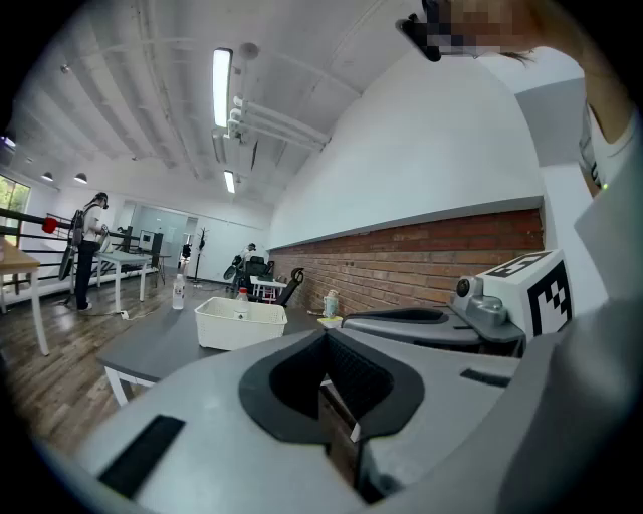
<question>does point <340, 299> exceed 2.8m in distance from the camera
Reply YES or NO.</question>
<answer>NO</answer>
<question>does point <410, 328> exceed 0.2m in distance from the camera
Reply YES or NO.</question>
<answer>NO</answer>
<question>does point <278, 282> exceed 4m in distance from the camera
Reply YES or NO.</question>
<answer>NO</answer>
